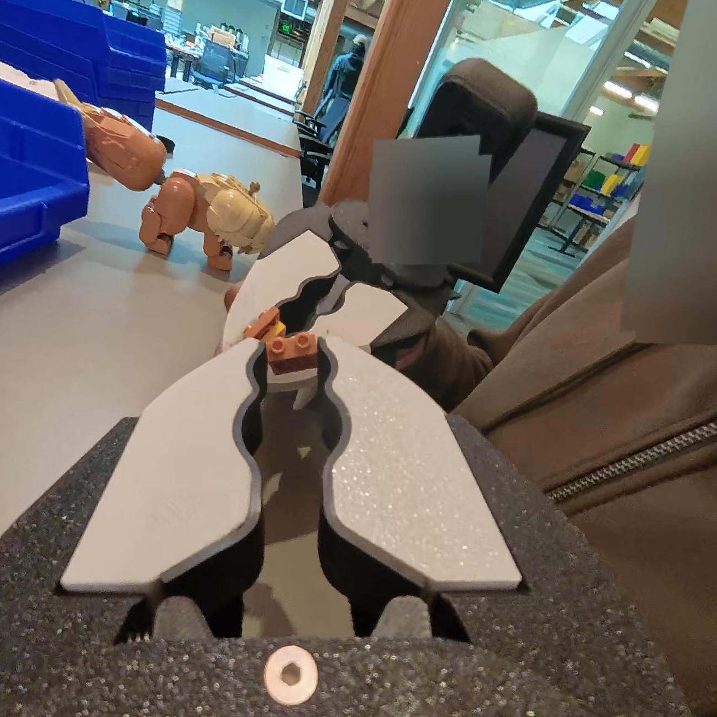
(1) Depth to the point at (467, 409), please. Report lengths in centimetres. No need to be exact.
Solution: 31
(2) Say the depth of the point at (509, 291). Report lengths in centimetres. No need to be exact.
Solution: 412
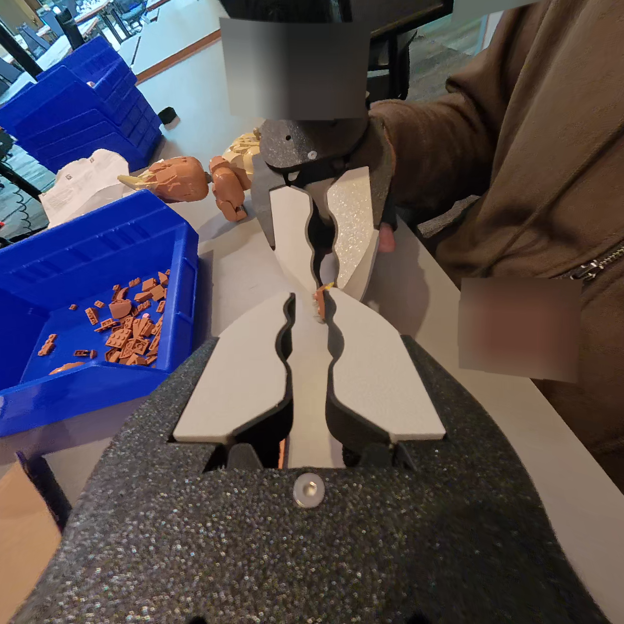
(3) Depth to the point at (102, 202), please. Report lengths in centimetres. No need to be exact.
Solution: 50
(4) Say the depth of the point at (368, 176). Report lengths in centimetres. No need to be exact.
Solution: 16
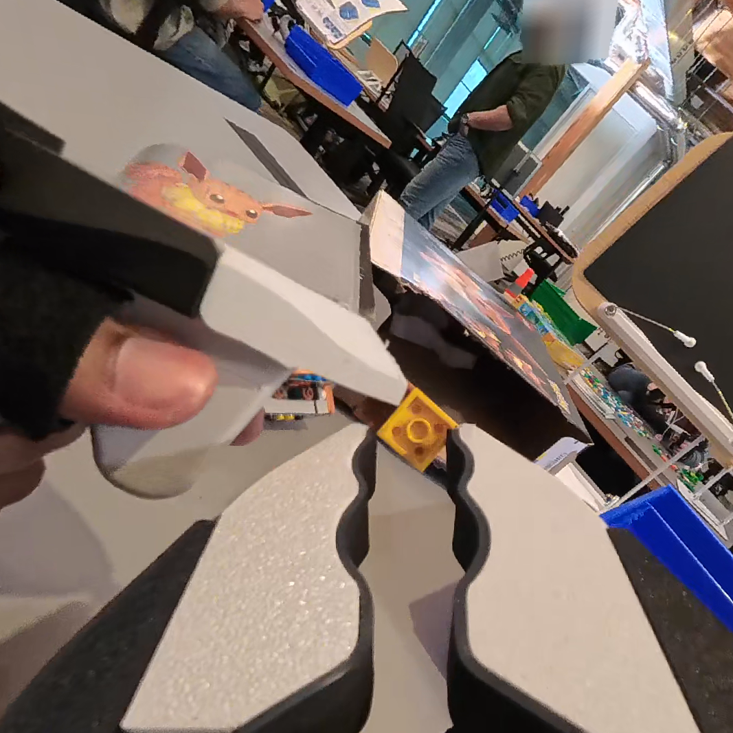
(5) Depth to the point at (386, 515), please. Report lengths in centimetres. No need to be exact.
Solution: 34
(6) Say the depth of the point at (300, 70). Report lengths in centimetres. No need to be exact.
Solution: 249
